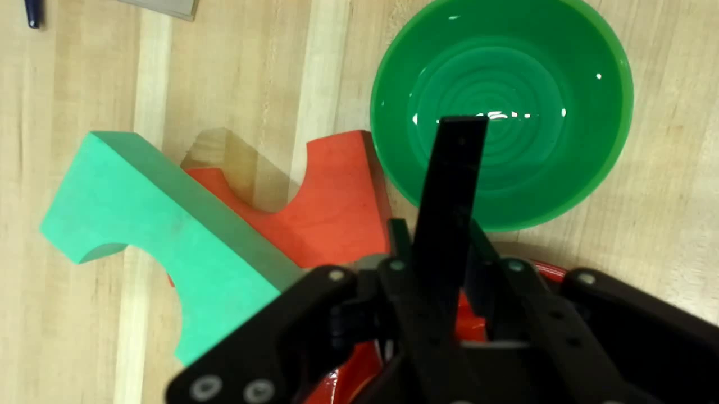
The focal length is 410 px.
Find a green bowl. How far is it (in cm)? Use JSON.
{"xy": [500, 168], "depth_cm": 24.2}
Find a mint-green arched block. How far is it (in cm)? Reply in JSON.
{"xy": [163, 219], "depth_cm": 22.7}
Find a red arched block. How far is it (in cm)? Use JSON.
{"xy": [331, 207], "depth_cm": 24.2}
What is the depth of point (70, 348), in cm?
35.8
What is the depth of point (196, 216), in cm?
22.5
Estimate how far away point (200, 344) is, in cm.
23.4
